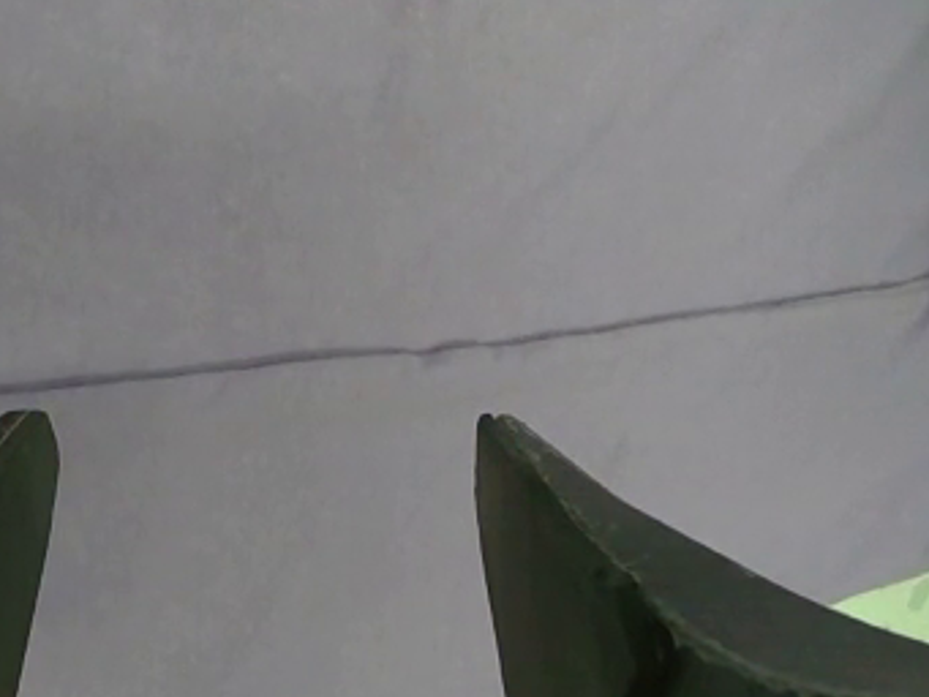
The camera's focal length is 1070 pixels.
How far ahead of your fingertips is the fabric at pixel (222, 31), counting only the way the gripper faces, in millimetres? 130
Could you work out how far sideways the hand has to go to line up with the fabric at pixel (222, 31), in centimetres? 1.4 to the left
